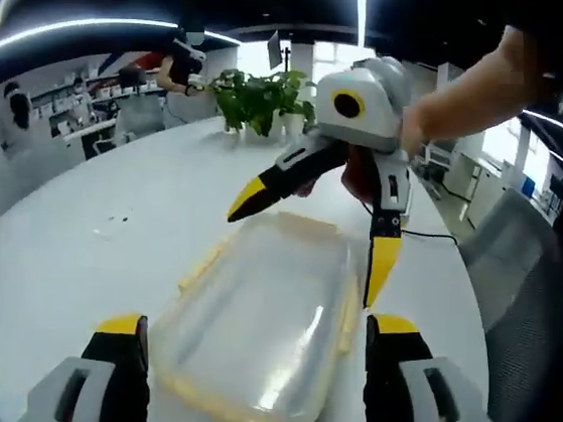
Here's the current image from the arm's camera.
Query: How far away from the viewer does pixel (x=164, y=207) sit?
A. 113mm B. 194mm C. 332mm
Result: C.
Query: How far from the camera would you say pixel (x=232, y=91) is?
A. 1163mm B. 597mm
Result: B.
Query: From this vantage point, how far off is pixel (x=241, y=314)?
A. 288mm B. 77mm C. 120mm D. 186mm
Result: D.
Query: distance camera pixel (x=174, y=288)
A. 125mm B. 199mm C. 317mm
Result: B.
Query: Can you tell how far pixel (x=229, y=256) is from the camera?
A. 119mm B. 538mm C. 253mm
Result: C.
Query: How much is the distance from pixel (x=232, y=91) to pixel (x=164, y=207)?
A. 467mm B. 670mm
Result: A.
